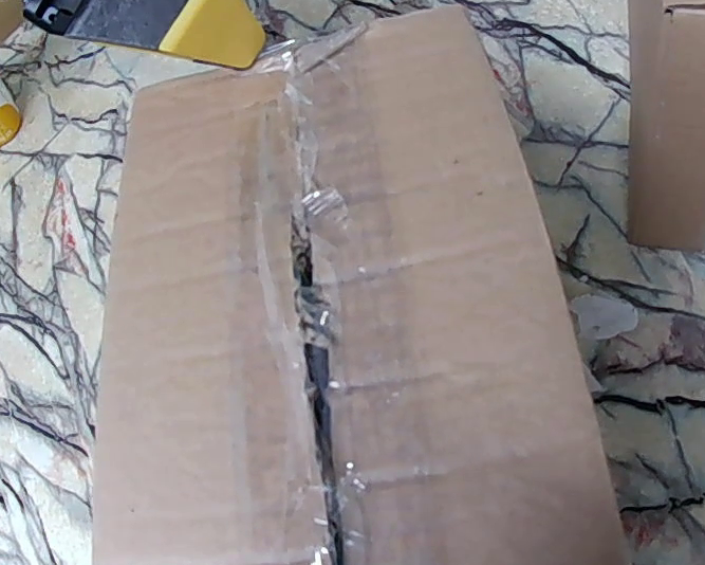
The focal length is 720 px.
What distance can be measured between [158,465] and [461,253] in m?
0.09

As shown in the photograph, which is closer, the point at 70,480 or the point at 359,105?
the point at 359,105

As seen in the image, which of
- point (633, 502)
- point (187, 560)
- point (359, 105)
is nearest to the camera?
point (187, 560)

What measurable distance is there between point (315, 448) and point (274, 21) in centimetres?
42.9

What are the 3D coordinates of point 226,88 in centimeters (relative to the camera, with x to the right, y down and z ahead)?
(-4.3, -6.5, 23.1)

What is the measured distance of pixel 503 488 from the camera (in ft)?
0.48

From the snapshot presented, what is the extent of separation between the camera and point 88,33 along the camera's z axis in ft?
0.72

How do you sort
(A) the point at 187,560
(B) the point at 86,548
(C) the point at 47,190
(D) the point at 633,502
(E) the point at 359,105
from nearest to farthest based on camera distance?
(A) the point at 187,560 → (E) the point at 359,105 → (D) the point at 633,502 → (B) the point at 86,548 → (C) the point at 47,190

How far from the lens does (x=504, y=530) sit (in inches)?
5.65

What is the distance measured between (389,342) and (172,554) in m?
0.07

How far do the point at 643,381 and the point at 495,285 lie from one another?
7.49 inches

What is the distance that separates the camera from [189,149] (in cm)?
21.6

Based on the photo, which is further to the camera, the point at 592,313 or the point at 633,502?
the point at 592,313

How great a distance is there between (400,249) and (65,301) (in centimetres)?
31.6

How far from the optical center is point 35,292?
437 mm

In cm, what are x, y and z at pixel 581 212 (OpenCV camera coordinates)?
(12.6, -3.7, 37.6)

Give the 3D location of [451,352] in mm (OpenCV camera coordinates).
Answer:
(23, 17, 165)

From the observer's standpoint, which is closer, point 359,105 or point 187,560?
point 187,560

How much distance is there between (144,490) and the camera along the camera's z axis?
0.16 m

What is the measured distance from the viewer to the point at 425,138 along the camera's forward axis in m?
0.20

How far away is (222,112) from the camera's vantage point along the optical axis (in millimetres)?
222

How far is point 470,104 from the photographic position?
19.9 centimetres

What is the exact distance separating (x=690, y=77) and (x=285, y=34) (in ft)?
1.10
